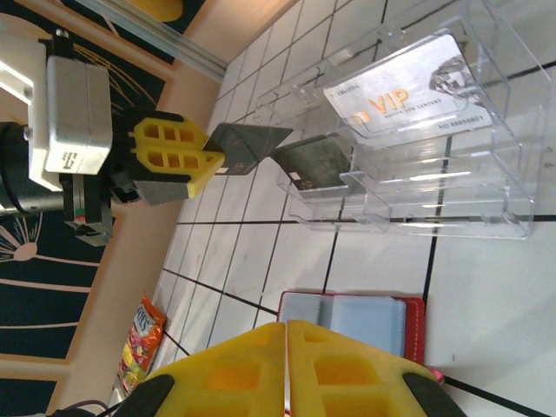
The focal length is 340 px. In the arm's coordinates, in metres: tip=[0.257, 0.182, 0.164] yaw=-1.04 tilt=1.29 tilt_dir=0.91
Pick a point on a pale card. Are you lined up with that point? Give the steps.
Pale card: pixel (404, 91)
Spot straight below the gripper: (530, 392)
Error right in the image ≈ 0.027 m, after correcting for the viewing angle (in raw pixels, the point is left of the landing spot)
Error up in the image ≈ 0.144 m
Image right, in the arm's axes = (cos(yaw), sin(yaw)) = (cos(-1.04), sin(-1.04)) = (0.506, -0.862)
Image up, in the arm's axes = (-sin(yaw), cos(yaw)) = (0.862, 0.506)
Move = error right · image right + error up · image up = 0.027 · (0.506, -0.862) + 0.144 · (0.862, 0.506) = (0.138, 0.050) m
Target = tip + move = (0.257, 0.182) + (0.138, 0.050) = (0.395, 0.232) m
Length of the move = √(0.138² + 0.050²) = 0.147 m
Lined up (within 0.02 m)? 0.147 ≥ 0.02, so no
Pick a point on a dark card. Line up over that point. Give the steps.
Dark card: pixel (252, 147)
Spot straight below the gripper: (530, 392)
Error right in the image ≈ -0.071 m
Error up in the image ≈ 0.157 m
Image right, in the arm's axes = (cos(yaw), sin(yaw)) = (cos(-1.04), sin(-1.04)) = (0.506, -0.862)
Image up, in the arm's axes = (-sin(yaw), cos(yaw)) = (0.862, 0.506)
Move = error right · image right + error up · image up = -0.071 · (0.506, -0.862) + 0.157 · (0.862, 0.506) = (0.099, 0.141) m
Target = tip + move = (0.257, 0.182) + (0.099, 0.141) = (0.356, 0.323) m
Length of the move = √(0.099² + 0.141²) = 0.172 m
Already lined up (within 0.02 m)? 0.172 ≥ 0.02, so no
